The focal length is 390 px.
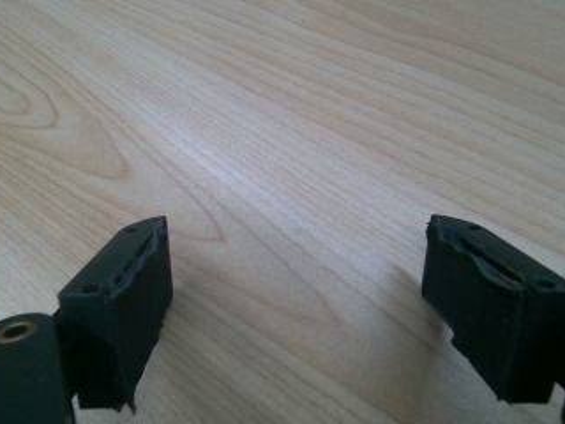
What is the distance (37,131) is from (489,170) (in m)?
0.157

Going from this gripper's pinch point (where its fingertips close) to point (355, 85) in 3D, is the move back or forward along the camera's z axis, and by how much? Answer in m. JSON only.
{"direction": "forward", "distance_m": 0.037}

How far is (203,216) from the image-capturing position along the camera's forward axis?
117 millimetres

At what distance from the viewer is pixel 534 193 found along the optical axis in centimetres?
12.9

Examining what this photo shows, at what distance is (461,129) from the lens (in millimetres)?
142

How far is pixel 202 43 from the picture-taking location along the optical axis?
0.520 ft

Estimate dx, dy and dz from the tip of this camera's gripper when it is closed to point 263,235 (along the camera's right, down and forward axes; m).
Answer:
(-0.010, 0.001, 0.003)

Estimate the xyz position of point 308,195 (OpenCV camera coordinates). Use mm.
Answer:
(8, -5, 123)

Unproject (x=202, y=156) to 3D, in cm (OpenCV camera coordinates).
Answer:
(-2.7, -1.9, 12.9)

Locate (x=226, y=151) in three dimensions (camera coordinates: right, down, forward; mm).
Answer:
(-19, -21, 131)

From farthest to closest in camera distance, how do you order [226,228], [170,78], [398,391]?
[170,78], [226,228], [398,391]

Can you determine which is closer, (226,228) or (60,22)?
(226,228)

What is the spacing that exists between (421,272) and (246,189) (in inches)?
2.29

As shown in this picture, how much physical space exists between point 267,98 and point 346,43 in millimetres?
47

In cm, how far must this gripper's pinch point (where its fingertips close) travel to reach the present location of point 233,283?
2.3

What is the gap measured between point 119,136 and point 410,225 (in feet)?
0.333

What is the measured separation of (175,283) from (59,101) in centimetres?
8.7

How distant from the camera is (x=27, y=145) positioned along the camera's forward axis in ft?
0.418

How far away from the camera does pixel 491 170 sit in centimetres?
13.3

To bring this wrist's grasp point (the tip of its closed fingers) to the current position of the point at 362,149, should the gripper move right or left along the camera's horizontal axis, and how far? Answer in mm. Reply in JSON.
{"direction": "right", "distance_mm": 24}

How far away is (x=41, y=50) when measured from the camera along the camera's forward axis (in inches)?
6.01

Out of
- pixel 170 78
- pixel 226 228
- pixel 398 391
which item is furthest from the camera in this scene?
pixel 170 78

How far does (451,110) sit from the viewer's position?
14.6cm

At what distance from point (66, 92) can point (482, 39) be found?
0.173 meters

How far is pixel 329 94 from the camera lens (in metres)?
0.147

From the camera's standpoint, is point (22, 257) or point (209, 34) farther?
point (209, 34)
